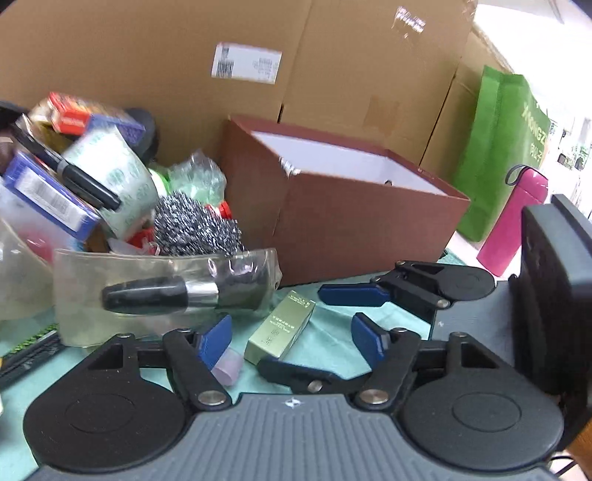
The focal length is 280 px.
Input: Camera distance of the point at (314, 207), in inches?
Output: 7.6 inches
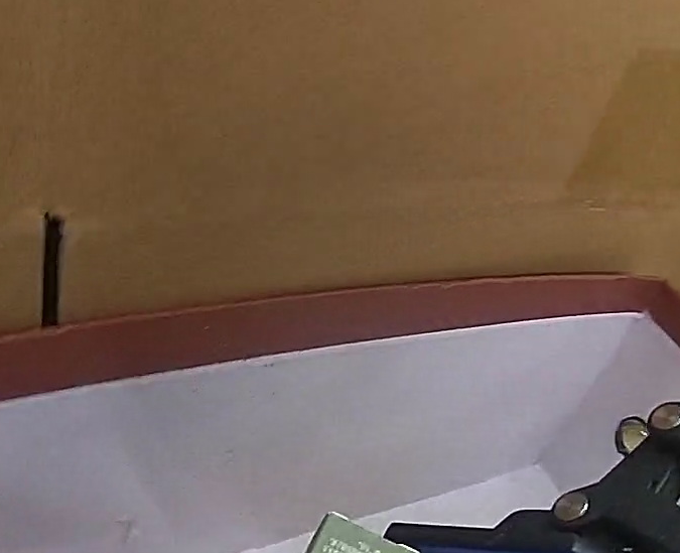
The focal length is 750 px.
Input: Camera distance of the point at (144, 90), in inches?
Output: 4.9 inches
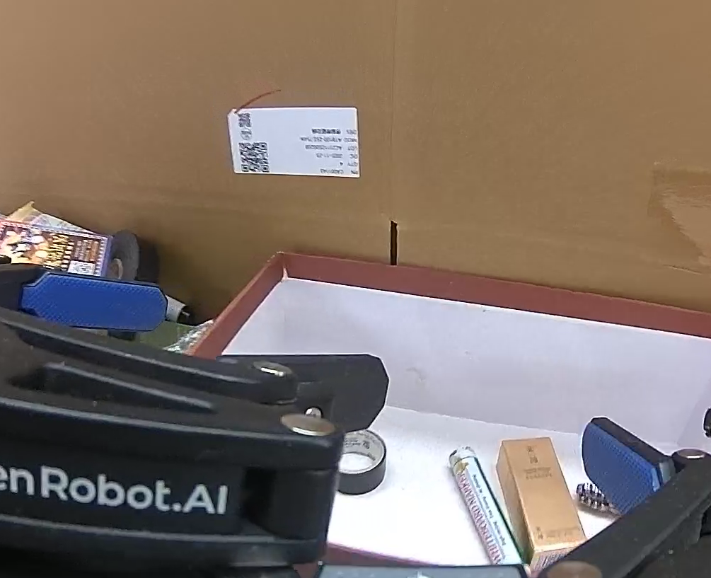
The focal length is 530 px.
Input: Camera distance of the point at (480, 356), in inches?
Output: 12.4 inches
